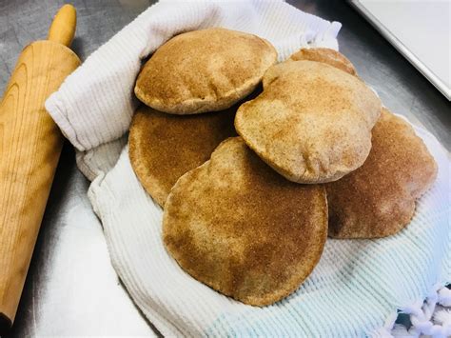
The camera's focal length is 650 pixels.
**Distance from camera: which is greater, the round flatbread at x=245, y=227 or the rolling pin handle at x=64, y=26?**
rolling pin handle

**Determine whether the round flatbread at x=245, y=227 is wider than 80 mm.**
Yes

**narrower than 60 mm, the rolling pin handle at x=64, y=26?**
Yes

